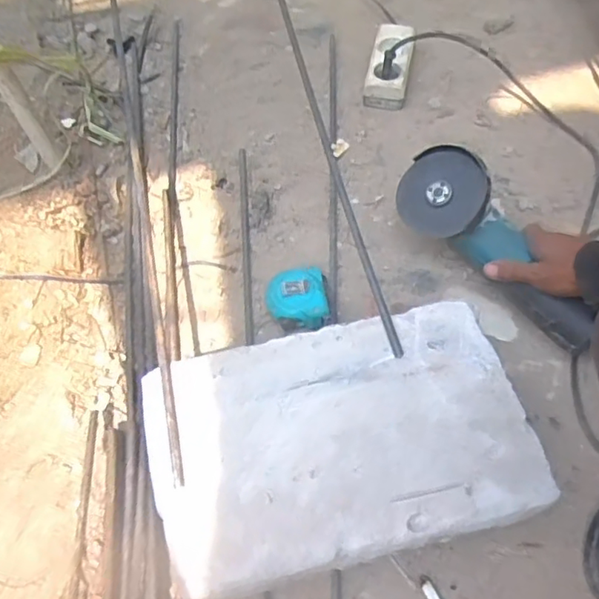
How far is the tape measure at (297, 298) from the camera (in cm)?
67.1
